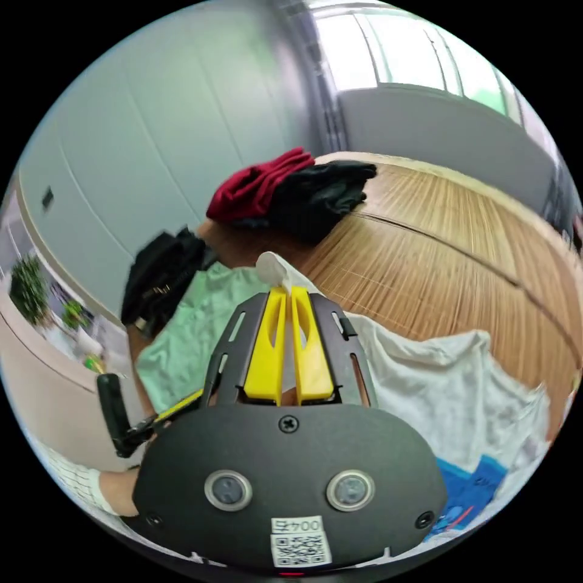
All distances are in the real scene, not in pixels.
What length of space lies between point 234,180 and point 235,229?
8.92 inches

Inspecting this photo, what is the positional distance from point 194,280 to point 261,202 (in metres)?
0.291

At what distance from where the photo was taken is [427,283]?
11.57 inches

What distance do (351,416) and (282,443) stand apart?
0.023 m

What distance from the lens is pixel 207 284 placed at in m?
0.439

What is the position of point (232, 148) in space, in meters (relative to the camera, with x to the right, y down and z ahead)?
(-0.511, -1.358, 1.182)

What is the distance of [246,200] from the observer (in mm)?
449

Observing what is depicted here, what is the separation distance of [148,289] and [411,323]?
0.627 meters

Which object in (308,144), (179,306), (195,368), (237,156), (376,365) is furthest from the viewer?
(308,144)

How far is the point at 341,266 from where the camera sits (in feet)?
1.276

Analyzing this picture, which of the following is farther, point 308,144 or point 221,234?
point 308,144

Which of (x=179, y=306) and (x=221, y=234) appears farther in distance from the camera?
(x=221, y=234)

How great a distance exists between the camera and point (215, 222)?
29.88 inches

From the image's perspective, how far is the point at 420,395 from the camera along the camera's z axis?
0.190 meters

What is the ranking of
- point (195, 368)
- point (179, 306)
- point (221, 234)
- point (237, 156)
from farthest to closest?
point (237, 156)
point (221, 234)
point (179, 306)
point (195, 368)

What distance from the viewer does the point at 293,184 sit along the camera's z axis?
1.259ft

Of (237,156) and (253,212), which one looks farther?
(237,156)

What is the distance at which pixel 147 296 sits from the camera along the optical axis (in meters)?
0.371

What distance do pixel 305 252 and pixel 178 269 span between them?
36.3 cm

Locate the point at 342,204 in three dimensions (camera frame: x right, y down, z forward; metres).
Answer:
(0.134, -0.223, 0.374)

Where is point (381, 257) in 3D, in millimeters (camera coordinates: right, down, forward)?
(227, -90, 370)

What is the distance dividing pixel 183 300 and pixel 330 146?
243.5 cm

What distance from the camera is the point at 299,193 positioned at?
387mm
